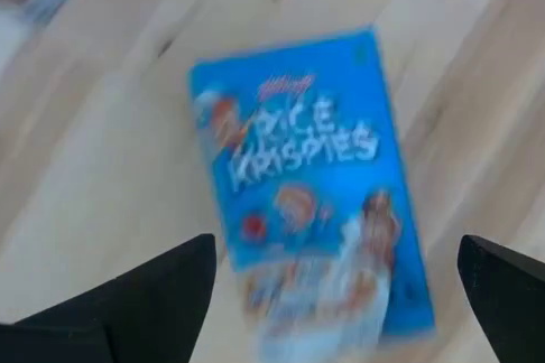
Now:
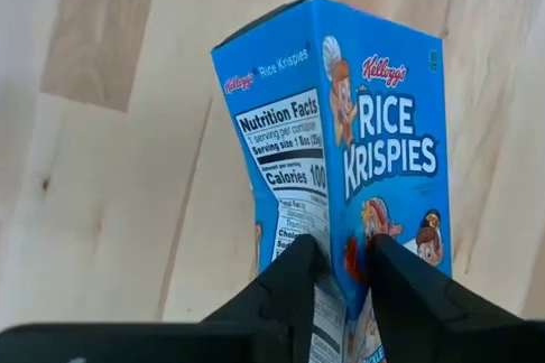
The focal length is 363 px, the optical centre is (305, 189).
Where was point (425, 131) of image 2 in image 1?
moved
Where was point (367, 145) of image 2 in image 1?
moved
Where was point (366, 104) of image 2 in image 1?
moved
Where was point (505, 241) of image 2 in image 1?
out of view
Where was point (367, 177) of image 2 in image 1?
moved
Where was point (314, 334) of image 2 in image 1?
moved
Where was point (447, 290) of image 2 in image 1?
on the gripper
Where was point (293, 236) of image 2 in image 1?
moved
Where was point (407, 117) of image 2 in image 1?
moved
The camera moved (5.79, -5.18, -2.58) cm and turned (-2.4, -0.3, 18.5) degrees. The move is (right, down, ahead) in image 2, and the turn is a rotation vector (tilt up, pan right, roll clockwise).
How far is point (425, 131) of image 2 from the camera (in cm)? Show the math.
Match in image 1: it moved, so can't triangulate
Depth by eye: about 12.6 cm
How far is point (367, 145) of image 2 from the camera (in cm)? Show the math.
Match in image 1: it moved, so can't triangulate
Depth by eye: about 10.5 cm
